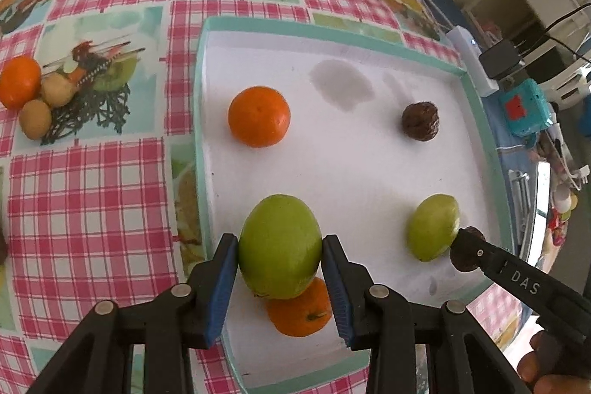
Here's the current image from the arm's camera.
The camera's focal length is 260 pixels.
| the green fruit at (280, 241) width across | 35 millimetres |
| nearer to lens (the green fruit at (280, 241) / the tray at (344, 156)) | the green fruit |
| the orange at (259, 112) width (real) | 34 millimetres |
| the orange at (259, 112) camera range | 139 millimetres |
